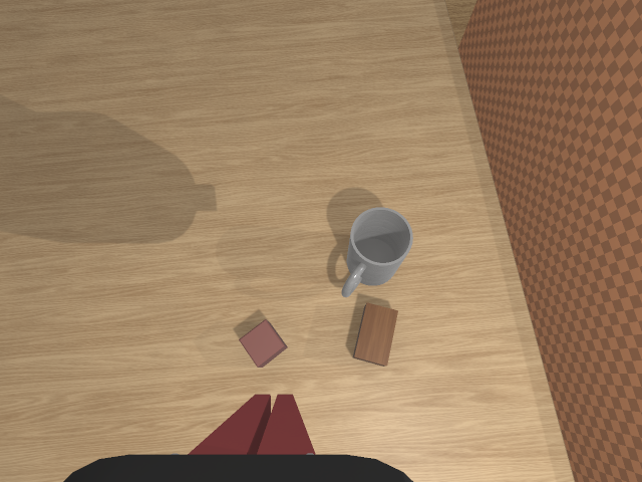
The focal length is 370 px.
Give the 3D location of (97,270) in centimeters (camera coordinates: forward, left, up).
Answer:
(50.1, 30.3, -4.0)

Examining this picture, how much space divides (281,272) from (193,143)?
24.8cm

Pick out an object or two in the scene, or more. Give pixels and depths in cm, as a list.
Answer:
- mug (376, 244): 50.0 cm
- block (263, 343): 42.7 cm

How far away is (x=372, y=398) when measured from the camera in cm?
44.1

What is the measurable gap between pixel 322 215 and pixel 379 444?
29.3 cm

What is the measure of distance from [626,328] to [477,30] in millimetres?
742

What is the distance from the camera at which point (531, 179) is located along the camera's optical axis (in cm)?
73.8

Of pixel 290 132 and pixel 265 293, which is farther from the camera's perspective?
pixel 290 132

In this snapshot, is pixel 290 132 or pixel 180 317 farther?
pixel 290 132

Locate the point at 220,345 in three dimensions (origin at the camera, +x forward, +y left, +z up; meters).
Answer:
(0.465, 0.127, -0.132)

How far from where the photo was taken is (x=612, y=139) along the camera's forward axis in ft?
1.743

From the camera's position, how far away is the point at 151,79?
0.606 meters

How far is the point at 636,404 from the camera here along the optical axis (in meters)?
0.530

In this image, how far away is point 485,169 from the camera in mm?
538

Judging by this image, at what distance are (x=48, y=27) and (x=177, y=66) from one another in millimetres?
256

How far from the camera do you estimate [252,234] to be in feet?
1.683

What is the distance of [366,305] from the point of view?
1.445 feet
